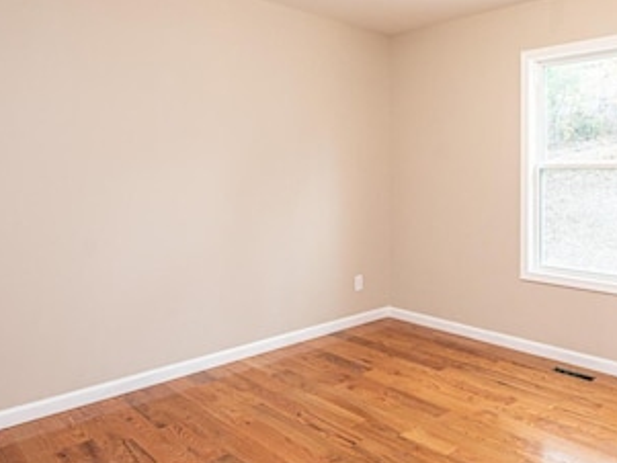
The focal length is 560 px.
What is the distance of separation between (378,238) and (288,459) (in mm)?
2441

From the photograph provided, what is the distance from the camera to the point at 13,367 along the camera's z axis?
10.3 feet

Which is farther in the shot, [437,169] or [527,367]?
[437,169]

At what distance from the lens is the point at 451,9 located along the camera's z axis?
387cm

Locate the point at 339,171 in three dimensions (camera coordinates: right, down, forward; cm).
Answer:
(26, -50, 447)

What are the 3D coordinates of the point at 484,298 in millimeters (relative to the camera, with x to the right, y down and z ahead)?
(1331, 486, 4137)

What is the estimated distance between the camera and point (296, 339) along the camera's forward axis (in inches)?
169

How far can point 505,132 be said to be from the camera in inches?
152

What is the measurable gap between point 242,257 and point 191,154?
0.79m

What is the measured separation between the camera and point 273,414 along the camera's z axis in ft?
10.2

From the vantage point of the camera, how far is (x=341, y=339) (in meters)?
4.37

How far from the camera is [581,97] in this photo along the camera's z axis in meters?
3.49

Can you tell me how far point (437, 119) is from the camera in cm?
434

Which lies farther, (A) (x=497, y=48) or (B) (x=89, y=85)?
(A) (x=497, y=48)

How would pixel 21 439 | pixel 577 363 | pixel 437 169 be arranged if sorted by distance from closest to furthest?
1. pixel 21 439
2. pixel 577 363
3. pixel 437 169

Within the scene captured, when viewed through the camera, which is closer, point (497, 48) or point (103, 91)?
point (103, 91)

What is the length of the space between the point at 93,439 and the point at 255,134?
2.02 metres

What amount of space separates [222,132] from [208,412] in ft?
5.59

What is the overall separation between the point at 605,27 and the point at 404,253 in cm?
237

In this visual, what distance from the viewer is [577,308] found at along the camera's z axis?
3556 millimetres

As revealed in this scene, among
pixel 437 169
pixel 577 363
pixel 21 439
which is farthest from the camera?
pixel 437 169

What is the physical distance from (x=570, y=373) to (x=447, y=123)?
6.56ft

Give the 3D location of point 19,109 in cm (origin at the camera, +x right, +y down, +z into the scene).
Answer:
(-143, -63, 301)
